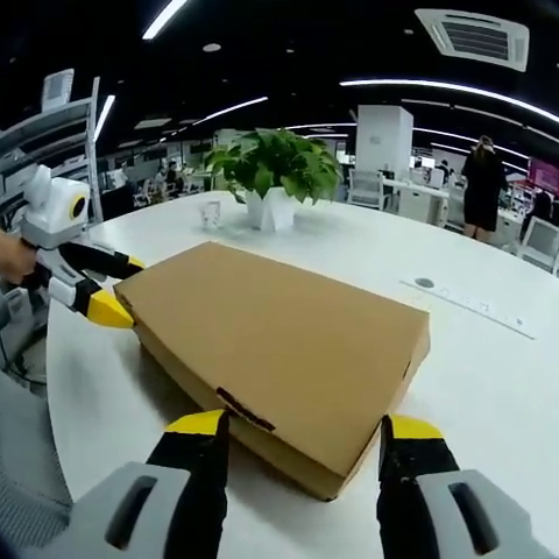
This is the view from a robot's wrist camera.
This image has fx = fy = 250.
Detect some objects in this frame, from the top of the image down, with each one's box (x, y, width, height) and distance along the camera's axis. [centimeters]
1. green potted plant: [205, 129, 136, 102]; 52.8 cm
2. white office chair: [347, 169, 43, 42]; 289.4 cm
3. white desk: [383, 179, 140, 67]; 240.8 cm
4. white desk: [383, 179, 67, 48]; 254.6 cm
5. clear glass cup: [200, 200, 20, 31]; 68.5 cm

